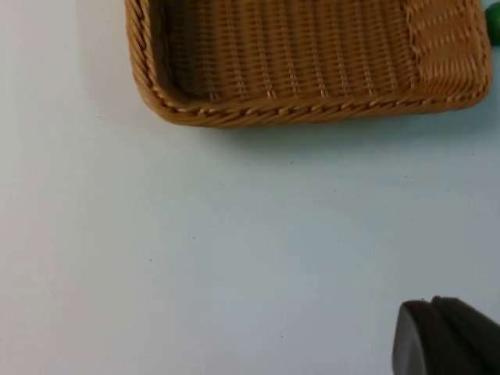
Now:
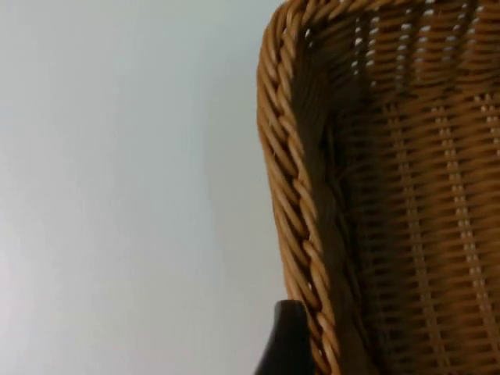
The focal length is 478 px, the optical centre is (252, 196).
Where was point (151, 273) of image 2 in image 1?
[29, 27]
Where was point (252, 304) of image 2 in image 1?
[101, 55]
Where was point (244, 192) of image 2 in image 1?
out of view
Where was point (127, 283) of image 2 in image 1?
[11, 31]
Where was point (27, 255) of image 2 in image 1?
out of view
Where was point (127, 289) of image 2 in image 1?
[11, 34]
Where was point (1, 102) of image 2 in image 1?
out of view
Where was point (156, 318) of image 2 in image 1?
[32, 55]
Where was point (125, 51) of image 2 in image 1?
out of view
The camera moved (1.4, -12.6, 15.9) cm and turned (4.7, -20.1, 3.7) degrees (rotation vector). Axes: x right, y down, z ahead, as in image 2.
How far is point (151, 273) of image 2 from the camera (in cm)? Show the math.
Match in image 1: (29, 27)
Lens distortion: small
Without the rotation = (29, 27) rotated by (-4.7, 20.1, -3.7) degrees = (206, 91)
Disparity in y = 91 − 273 = -182 px
Pixels from centre = 91 − 196 = -105 px
Depth = (focal length × move down − pixels from centre × move ahead) ÷ disparity = (478 × (-12.6) − (-105) × 15.9) ÷ (-182) = (-6022.8 − (-1669.5)) ÷ (-182) = -4353.3 ÷ (-182) = 23.9 cm
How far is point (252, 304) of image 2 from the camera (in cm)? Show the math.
Match in image 1: (101, 55)
Lens distortion: small
Without the rotation = (101, 55) rotated by (-4.7, 20.1, -3.7) degrees = (268, 107)
Disparity in y = 107 − 304 = -197 px
Pixels from centre = 107 − 196 = -89 px
Depth = (focal length × move down − pixels from centre × move ahead) ÷ disparity = (478 × (-12.6) − (-89) × 15.9) ÷ (-197) = (-6022.8 − (-1415.1)) ÷ (-197) = -4607.7 ÷ (-197) = 23.4 cm
